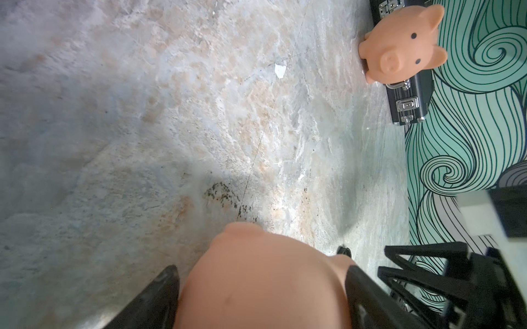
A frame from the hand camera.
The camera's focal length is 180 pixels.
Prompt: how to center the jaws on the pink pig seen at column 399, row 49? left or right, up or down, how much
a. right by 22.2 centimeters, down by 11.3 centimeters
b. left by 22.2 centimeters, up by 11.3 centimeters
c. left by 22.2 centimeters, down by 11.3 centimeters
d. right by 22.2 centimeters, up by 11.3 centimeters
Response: d.

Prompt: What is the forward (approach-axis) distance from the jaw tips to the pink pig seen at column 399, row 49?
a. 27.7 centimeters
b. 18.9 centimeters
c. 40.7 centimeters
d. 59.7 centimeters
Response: a.

